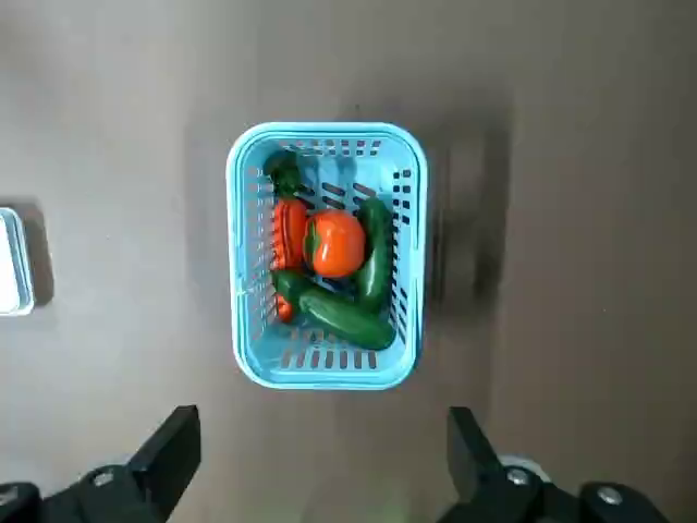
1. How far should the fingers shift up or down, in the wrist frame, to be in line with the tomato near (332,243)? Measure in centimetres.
Up by 3.8 cm.
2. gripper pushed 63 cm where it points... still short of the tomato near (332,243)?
No.
